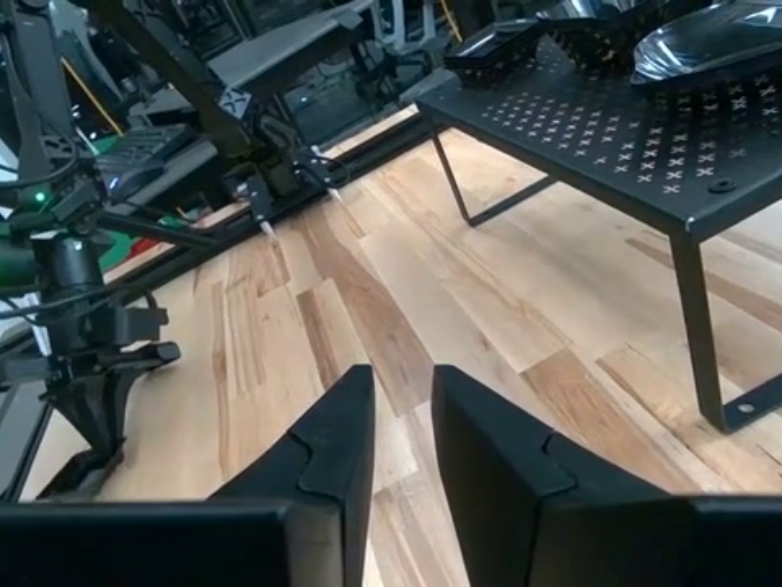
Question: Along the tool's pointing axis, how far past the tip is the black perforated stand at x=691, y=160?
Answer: Around 140 millimeters.

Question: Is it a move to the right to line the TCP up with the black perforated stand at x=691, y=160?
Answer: Yes.

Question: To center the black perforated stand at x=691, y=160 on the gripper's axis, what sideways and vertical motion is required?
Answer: Right 135 millimeters, then up 30 millimeters.

